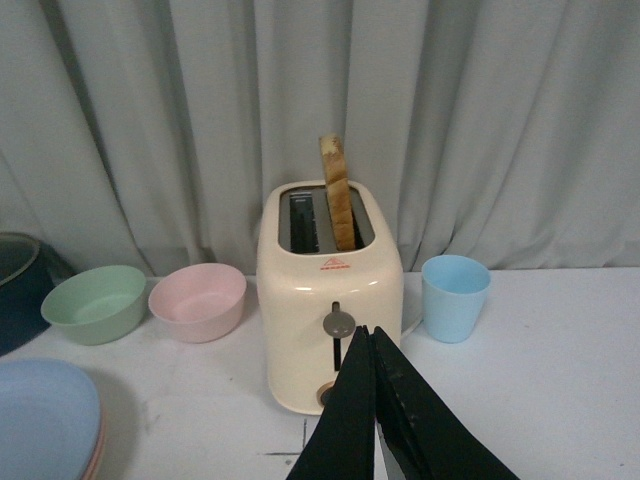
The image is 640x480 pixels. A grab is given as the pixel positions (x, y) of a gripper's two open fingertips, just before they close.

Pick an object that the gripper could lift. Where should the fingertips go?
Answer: [[414, 283], [493, 299]]

